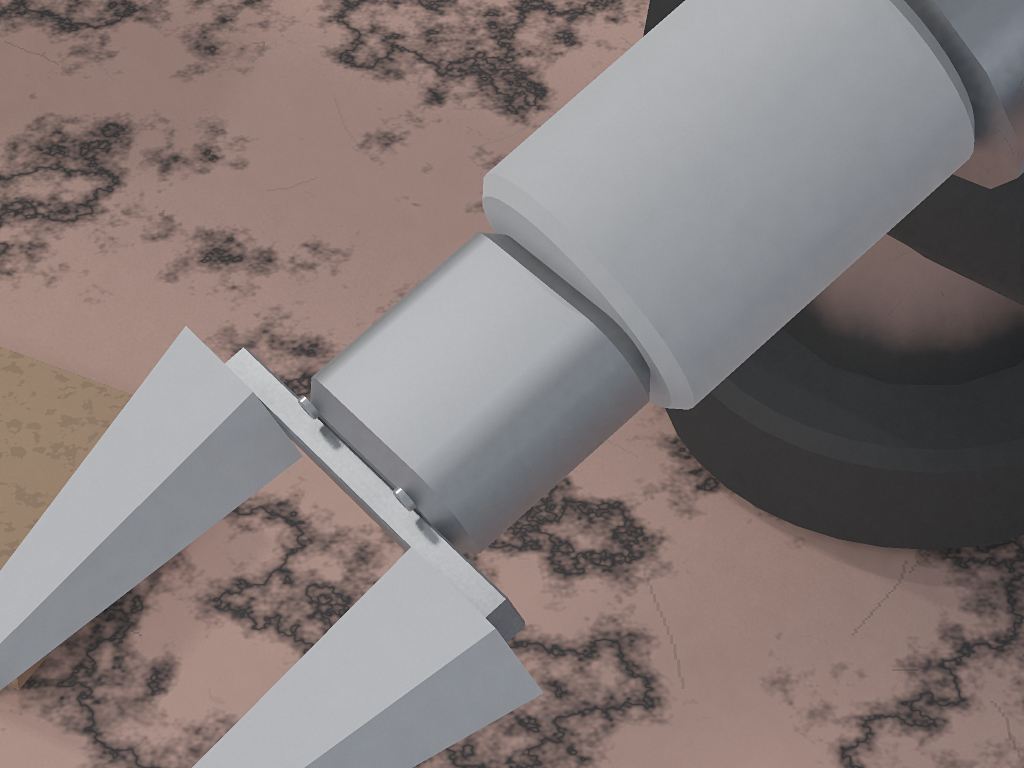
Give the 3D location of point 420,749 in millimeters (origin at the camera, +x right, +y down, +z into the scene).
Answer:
(-16, 63, 503)

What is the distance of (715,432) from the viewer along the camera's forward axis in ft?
2.433

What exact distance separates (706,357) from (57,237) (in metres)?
0.346

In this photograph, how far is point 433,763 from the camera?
685mm

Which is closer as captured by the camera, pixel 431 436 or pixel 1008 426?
pixel 431 436

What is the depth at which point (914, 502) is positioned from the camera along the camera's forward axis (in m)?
0.721

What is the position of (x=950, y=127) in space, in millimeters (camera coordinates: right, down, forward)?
(81, -47, 535)

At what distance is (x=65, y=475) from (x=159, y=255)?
0.397 ft

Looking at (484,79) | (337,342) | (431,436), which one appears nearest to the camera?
(431,436)

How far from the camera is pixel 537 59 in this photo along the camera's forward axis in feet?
2.931

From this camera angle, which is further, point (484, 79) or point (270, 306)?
point (484, 79)

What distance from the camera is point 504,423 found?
519 mm

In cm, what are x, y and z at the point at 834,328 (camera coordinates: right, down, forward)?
(8.1, -1.4, 72.8)

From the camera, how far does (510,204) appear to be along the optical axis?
0.529 metres

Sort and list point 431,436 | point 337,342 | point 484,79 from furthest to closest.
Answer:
point 484,79 → point 337,342 → point 431,436

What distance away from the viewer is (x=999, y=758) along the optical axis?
68.6cm

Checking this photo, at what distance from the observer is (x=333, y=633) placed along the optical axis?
50.7 cm

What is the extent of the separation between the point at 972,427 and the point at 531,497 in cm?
22.4

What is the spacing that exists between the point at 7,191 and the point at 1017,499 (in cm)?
31.1

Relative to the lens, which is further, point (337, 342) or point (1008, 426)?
point (337, 342)

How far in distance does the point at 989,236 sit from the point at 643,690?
0.139 meters

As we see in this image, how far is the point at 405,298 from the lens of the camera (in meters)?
0.547
